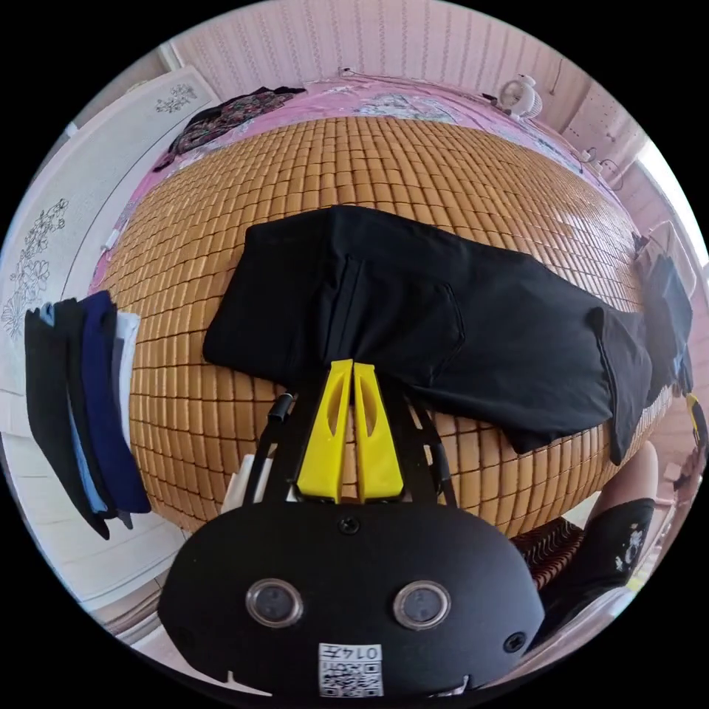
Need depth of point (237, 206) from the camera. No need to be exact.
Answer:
28 centimeters or so.
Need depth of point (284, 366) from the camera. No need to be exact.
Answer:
21 centimeters or so.
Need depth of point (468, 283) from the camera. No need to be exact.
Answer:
23 centimeters or so.
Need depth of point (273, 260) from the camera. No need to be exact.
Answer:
24 centimeters or so.
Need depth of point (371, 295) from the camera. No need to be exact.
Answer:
22 centimeters or so.
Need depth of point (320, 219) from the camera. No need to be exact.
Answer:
24 centimeters or so.
